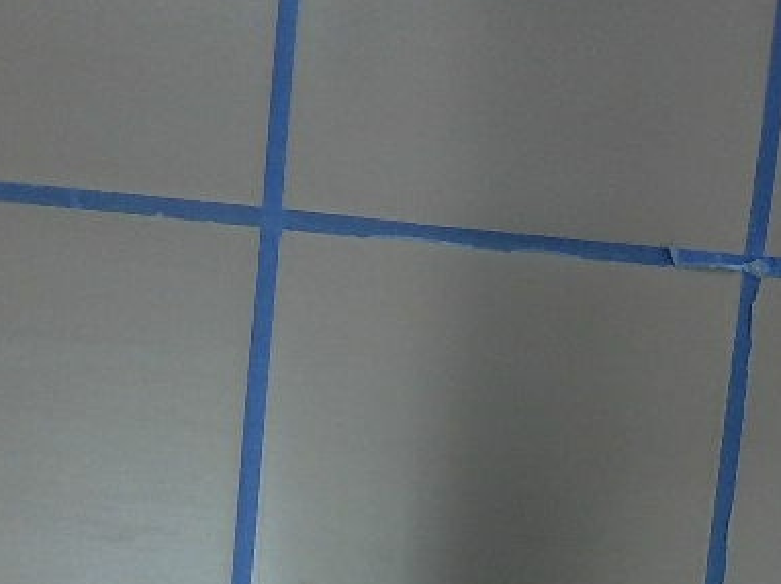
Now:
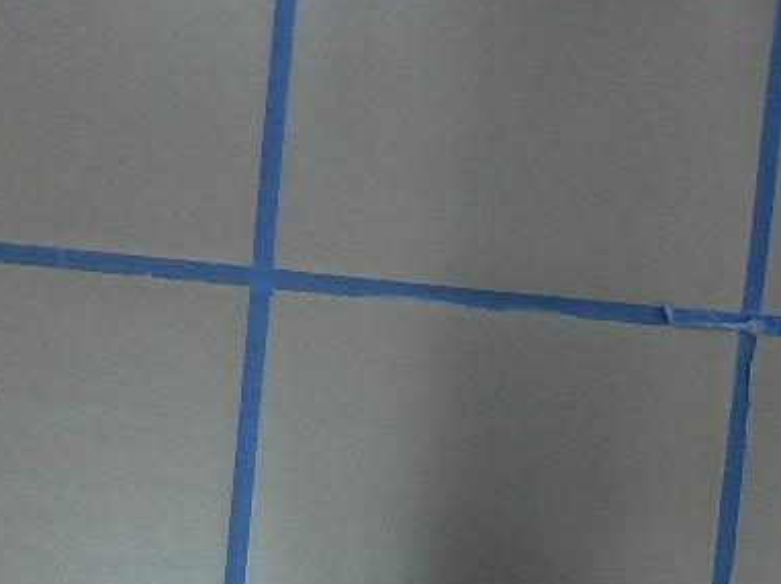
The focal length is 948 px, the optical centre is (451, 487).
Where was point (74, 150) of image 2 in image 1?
[86, 90]
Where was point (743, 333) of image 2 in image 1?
[746, 274]
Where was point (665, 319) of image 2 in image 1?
[669, 260]
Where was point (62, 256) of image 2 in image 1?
[75, 196]
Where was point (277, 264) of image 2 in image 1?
[286, 205]
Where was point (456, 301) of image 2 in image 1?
[463, 241]
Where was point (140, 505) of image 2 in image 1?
[153, 442]
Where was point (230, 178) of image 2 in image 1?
[239, 119]
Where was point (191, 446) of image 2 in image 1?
[202, 384]
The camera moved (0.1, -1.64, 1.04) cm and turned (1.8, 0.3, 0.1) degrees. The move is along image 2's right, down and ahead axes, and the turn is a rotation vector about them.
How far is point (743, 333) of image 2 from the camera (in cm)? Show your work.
Same point in image 1: (746, 274)
Lens distortion: small
Without the rotation = (746, 274) rotated by (-1.8, -0.3, -0.1) degrees = (738, 305)
Disparity in y = 305 - 333 = -28 px
Pixels from centre = 305 - 487 = -182 px
Depth = (focal length * move down - pixels from centre * move ahead) / disparity = (948 * (-1.64) - (-182) * 1.04) / (-28) = (-1554.72 - (-189.28)) / (-28) = -1365.44 / (-28) = 48.8 cm
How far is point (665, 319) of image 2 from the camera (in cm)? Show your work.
Same point in image 1: (669, 260)
Lens distortion: small
Without the rotation = (669, 260) rotated by (-1.8, -0.3, -0.1) degrees = (662, 291)
Disparity in y = 291 - 319 = -28 px
Pixels from centre = 291 - 487 = -196 px
Depth = (focal length * move down - pixels from centre * move ahead) / disparity = (948 * (-1.64) - (-196) * 1.04) / (-28) = (-1554.72 - (-203.84)) / (-28) = -1350.88 / (-28) = 48.2 cm
